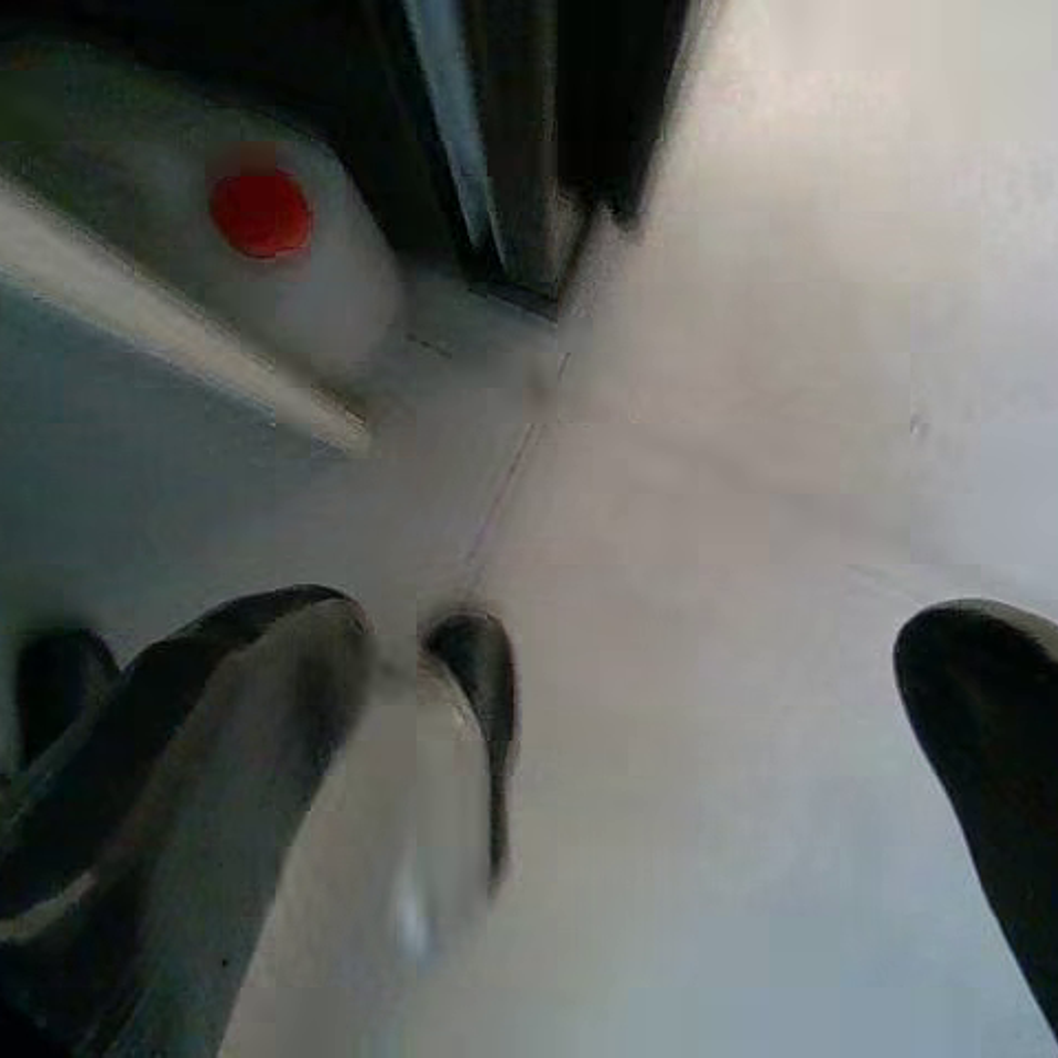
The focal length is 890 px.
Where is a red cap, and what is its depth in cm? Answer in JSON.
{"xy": [261, 210], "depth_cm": 38.8}
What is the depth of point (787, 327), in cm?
62.8
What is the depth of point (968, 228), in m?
0.630
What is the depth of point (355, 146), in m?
0.422
